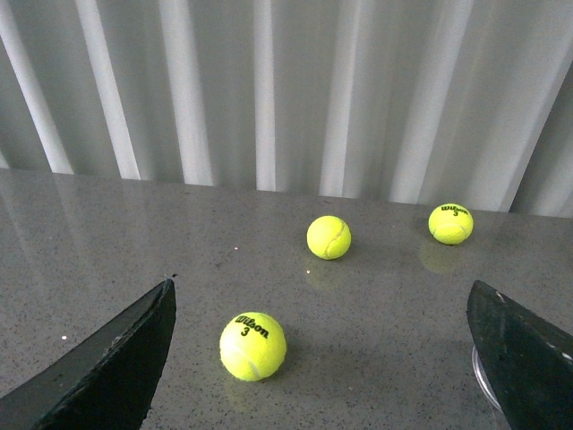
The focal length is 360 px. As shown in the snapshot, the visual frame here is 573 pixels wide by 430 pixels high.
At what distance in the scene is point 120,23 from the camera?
2.019 feet

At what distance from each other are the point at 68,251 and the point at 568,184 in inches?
34.81

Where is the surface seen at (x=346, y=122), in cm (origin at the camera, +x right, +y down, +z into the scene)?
(10.9, -17.9, 65.1)

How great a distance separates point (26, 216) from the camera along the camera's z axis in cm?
63.5

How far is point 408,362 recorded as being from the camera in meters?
0.400

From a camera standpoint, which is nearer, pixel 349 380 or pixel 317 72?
pixel 349 380

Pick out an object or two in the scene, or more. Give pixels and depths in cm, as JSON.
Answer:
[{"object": "tennis ball", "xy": [252, 346], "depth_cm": 34.9}]

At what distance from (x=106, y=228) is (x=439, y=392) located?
0.550 m

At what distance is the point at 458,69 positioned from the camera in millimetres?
582

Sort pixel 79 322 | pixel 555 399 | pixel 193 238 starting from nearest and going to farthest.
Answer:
pixel 555 399, pixel 79 322, pixel 193 238

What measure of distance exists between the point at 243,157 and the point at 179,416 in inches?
19.79

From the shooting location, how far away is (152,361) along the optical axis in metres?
0.086

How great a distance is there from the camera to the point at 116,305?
18.09 inches

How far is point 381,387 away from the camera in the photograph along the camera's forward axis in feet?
1.224

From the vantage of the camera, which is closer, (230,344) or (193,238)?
(230,344)

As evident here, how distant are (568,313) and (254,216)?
490 millimetres

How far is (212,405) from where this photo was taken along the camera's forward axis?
0.350 meters

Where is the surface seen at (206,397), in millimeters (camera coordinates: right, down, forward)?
(-80, 178, 357)
